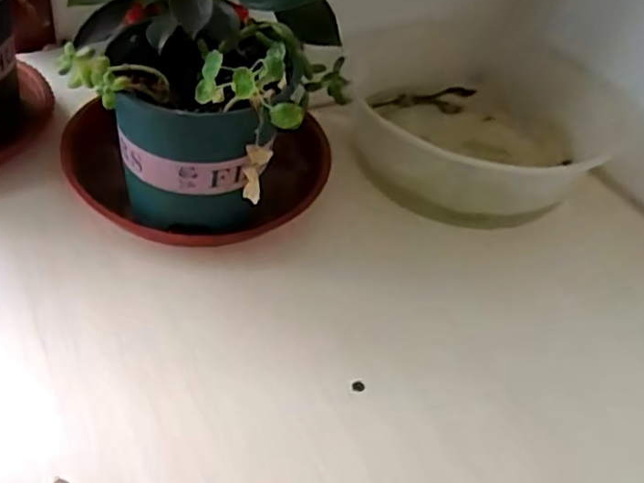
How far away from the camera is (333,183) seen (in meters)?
0.588

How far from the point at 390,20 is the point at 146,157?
311 mm

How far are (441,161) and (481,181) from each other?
0.033m

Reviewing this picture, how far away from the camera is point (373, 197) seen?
0.585 metres

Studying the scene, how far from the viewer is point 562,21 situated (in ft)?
2.289

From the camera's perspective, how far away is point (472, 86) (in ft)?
2.376

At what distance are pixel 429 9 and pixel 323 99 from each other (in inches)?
5.12

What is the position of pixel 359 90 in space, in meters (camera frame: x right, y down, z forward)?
(0.036, -0.153, 0.691)

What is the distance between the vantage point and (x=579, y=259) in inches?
23.68

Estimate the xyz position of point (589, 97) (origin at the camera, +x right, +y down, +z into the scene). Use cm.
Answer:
(22.9, -12.7, 62.6)

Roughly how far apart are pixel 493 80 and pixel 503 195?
0.736 feet

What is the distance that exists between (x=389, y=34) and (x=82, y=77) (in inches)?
13.47

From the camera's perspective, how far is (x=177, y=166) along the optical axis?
0.457 metres

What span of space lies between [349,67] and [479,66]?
5.66 inches

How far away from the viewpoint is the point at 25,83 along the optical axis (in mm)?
630

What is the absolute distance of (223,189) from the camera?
48.0cm

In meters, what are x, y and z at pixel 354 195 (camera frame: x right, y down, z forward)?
(0.025, -0.040, 0.583)

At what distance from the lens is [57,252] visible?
0.525 metres
